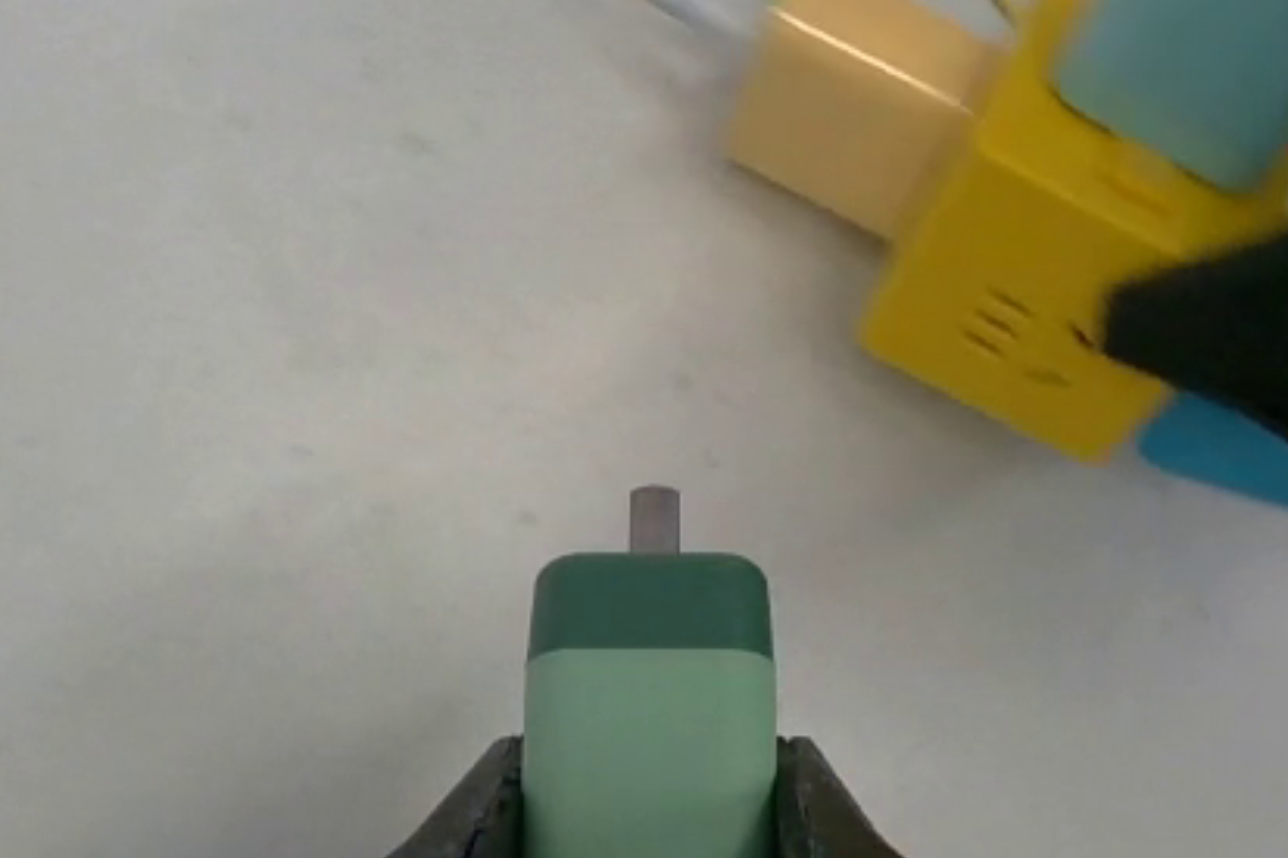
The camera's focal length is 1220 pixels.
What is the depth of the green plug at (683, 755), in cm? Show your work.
Physical span ≈ 2.5 cm
Opposite edges: (525, 755), (774, 755)
Span in the image = 774 − 525 = 249 px
Depth = focal length × physical span ÷ span in the image = 1220 × 2.5 ÷ 249 = 12.2 cm
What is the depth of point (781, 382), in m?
0.264
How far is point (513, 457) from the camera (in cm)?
24.0
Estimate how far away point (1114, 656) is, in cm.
29.0
